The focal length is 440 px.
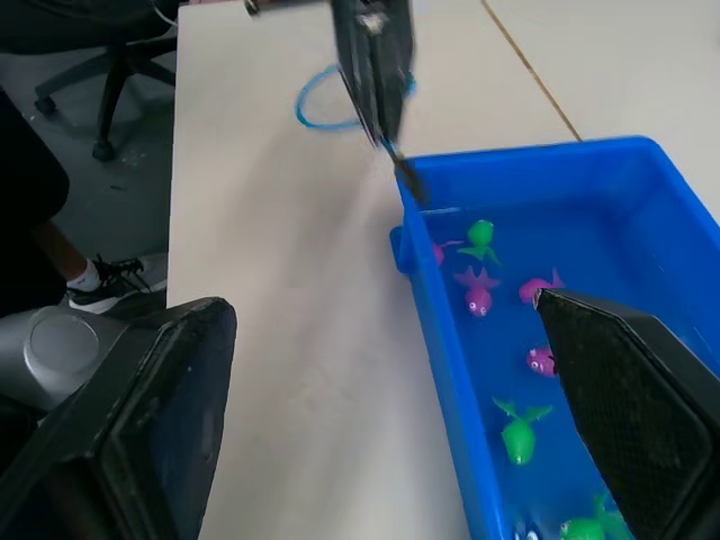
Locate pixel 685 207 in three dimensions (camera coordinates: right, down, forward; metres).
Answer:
(0.220, -0.040, 0.293)

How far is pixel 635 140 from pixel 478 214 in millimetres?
122

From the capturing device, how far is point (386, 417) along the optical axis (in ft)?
0.940

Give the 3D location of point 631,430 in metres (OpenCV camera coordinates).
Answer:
(0.042, 0.026, 0.068)

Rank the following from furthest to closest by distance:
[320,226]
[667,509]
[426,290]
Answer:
[320,226]
[426,290]
[667,509]

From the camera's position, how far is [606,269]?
12.84 inches

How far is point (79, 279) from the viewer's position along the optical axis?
3.090 feet

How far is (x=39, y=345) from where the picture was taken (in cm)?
35.1

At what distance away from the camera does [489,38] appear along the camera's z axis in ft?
1.694

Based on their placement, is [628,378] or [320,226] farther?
[320,226]

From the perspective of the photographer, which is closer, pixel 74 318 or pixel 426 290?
pixel 426 290

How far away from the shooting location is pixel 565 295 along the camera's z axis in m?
0.090

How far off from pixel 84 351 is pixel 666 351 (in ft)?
1.413

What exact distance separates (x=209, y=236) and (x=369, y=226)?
134mm

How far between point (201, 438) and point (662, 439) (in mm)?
70

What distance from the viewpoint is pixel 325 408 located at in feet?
0.955

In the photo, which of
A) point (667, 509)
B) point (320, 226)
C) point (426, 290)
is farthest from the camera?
point (320, 226)

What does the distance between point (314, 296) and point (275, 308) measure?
0.031m

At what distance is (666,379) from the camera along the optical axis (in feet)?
0.201

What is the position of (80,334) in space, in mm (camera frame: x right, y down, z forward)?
(-249, 61, 387)

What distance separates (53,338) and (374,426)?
0.923 feet

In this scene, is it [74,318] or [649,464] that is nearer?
[649,464]

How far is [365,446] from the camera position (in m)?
0.278
